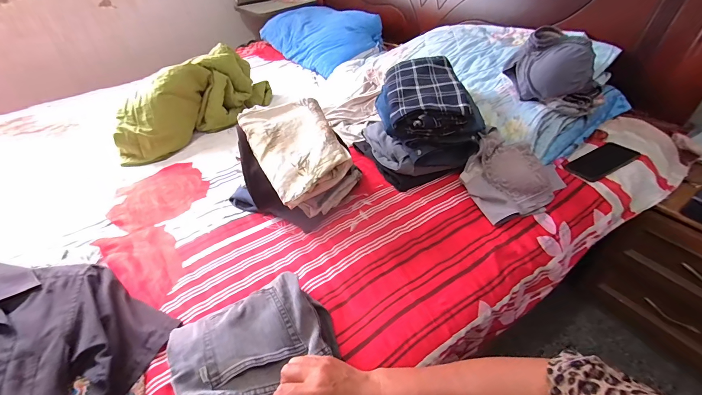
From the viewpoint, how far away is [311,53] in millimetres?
1401

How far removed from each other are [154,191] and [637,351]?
4.737 feet

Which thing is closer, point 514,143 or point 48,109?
point 514,143

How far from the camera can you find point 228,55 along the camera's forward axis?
1034mm

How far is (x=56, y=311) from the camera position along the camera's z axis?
1.747 feet

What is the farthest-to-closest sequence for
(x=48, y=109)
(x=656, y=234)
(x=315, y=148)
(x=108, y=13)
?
(x=108, y=13)
(x=48, y=109)
(x=656, y=234)
(x=315, y=148)

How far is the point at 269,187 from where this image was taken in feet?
2.11

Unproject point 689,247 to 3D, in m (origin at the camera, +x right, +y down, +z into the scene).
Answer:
(0.735, 0.109, 0.682)

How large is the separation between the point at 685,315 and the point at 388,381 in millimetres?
861

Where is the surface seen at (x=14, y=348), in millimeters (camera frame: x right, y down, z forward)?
(-527, 235, 487)

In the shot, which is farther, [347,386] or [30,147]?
[30,147]

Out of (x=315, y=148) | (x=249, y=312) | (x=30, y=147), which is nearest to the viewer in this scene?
(x=249, y=312)

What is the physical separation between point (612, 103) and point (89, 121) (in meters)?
1.72

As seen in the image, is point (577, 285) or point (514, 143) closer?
point (514, 143)

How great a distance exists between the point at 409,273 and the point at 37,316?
64.9 centimetres

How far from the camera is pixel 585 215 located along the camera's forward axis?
68.3 centimetres

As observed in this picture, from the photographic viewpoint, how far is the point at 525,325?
1006mm

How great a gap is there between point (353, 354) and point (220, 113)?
0.87m

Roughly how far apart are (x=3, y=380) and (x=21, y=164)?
2.870 feet

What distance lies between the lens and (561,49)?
2.338 ft

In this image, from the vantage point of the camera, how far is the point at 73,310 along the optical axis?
1.758 ft

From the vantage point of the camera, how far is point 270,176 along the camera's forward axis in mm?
648

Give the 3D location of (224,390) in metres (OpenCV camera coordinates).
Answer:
(-0.163, 0.248, 0.401)
